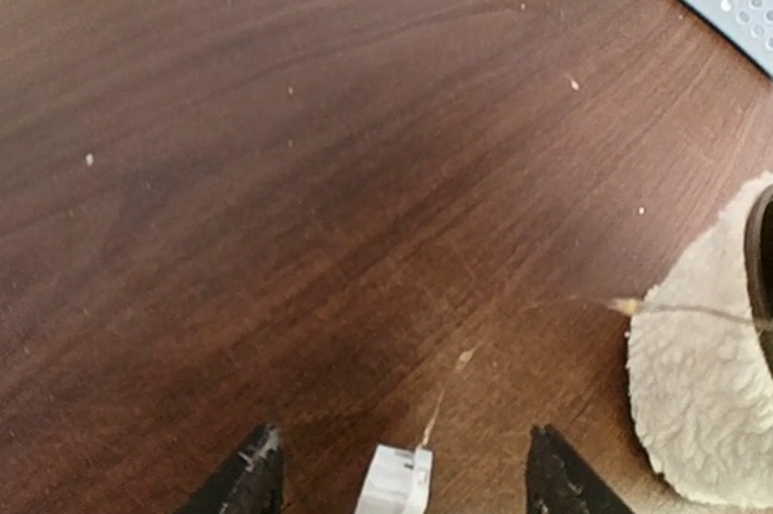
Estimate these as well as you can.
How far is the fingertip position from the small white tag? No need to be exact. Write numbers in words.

Thirteen millimetres

